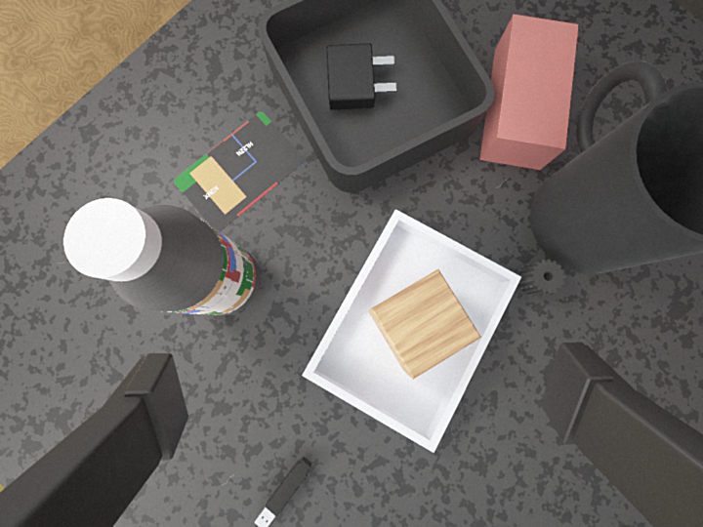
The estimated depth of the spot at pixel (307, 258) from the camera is 28.6 centimeters.
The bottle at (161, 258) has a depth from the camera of 16.2 centimeters.
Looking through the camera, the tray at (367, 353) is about 27.2 centimeters away.
